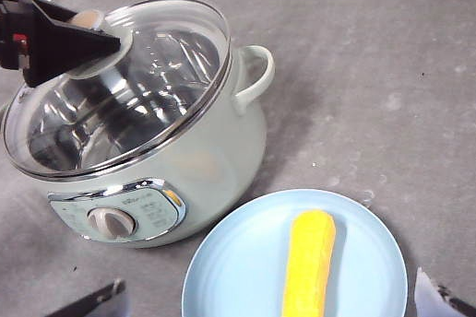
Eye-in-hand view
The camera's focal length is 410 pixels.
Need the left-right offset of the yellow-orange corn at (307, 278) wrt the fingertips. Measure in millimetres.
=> 27 right
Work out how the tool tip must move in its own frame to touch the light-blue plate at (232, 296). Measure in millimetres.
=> 40 left; 143 down; 219 forward
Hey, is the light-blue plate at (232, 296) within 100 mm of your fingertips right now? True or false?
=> false
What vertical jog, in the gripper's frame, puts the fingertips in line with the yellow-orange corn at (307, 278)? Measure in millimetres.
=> 108 down
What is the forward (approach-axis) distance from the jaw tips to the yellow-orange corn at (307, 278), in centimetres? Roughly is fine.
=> 19
